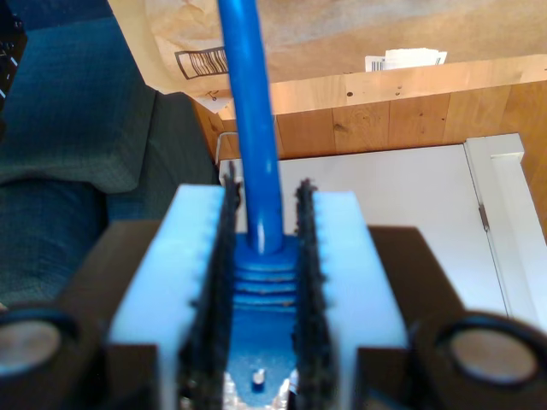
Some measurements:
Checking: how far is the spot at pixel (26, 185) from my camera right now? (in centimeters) 107.3 cm
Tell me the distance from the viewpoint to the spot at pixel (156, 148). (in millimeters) 1313 mm
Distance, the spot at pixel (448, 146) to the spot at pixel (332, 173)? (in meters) 0.488 m
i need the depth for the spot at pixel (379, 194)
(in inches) 82.2 in
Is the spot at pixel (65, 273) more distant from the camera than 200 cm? No
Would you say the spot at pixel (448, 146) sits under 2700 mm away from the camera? Yes
